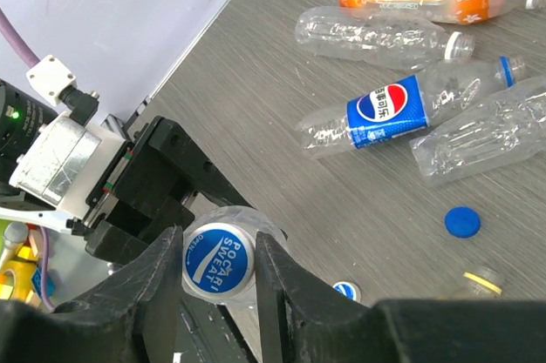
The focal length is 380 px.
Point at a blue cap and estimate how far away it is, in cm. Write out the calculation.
Pixel: (461, 218)
Endpoints: (463, 206), (463, 238)
Size in the image = 238 - 206 = 32 px
True size ≈ 3.1 cm
Distance from the camera = focal length · true size / size in the image = 380 · 3.1 / 32 = 36.8 cm
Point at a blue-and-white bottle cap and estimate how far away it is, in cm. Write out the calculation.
Pixel: (220, 245)
Endpoints: (217, 300), (220, 223)
Size in the image = √((220 - 217)² + (300 - 223)²) = 77 px
True size ≈ 2.9 cm
Distance from the camera = focal length · true size / size in the image = 380 · 2.9 / 77 = 14.3 cm
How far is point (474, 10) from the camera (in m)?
0.384
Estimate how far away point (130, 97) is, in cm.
82.1
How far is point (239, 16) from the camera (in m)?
0.661
